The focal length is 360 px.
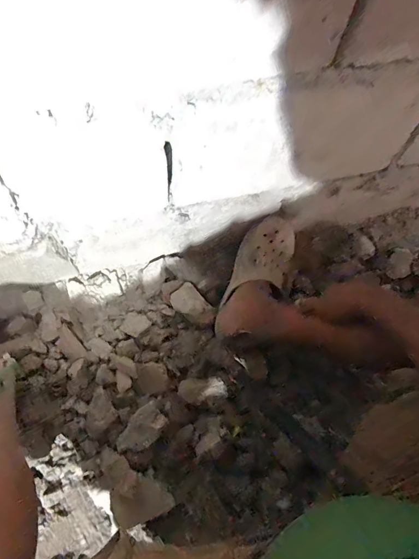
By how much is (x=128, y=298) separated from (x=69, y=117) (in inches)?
15.25

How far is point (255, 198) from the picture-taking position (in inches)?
27.29

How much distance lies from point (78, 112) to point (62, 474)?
0.557 metres

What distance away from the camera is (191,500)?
590 millimetres

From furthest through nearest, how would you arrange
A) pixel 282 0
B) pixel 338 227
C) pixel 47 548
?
pixel 338 227
pixel 47 548
pixel 282 0

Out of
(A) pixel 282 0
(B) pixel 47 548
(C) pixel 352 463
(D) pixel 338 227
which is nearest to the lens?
(A) pixel 282 0

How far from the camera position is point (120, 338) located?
2.262 ft

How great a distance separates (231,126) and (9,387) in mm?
520

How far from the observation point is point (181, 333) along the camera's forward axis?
2.347 feet

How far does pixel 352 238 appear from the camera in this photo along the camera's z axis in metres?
0.838

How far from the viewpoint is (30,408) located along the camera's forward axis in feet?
2.074

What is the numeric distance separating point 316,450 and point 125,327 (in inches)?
16.42

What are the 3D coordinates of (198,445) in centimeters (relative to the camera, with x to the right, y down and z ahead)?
(-2.0, 29.3, 62.4)

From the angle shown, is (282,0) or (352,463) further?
(352,463)

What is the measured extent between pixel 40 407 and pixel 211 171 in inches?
19.97

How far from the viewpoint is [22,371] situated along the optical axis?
2.185 ft

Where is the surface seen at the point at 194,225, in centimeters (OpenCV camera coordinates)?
(-2.9, -9.7, 67.7)

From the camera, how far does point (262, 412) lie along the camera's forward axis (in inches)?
26.65

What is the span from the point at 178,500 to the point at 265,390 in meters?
0.245

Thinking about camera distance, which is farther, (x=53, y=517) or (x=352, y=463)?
(x=352, y=463)

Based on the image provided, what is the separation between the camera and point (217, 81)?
1.460 ft

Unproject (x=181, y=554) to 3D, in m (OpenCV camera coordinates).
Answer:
(-0.031, 0.311, 0.393)
